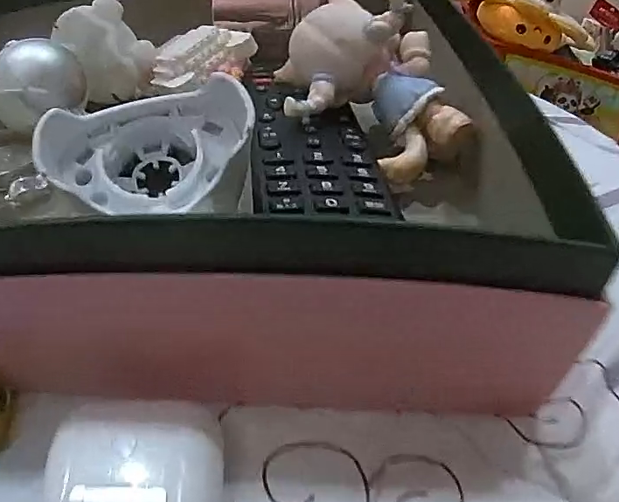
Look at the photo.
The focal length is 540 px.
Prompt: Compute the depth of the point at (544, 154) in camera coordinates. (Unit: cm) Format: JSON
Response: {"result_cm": 13.5}

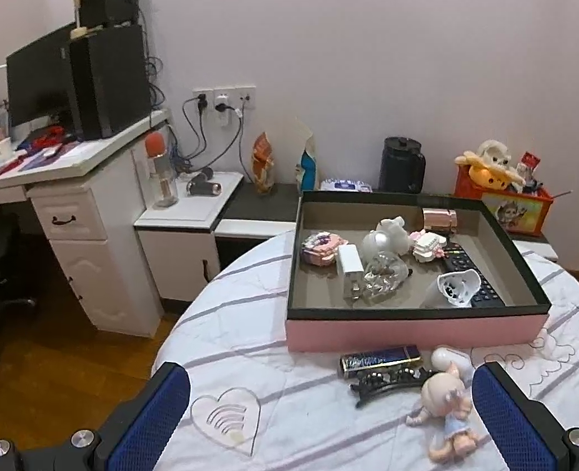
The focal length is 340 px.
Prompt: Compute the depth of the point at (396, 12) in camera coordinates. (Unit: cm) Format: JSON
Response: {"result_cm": 94.1}

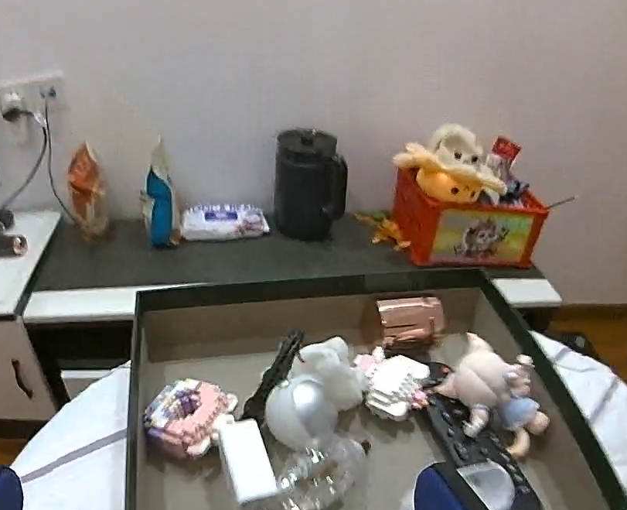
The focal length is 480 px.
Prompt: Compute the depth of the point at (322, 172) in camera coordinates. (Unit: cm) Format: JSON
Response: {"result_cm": 98.9}

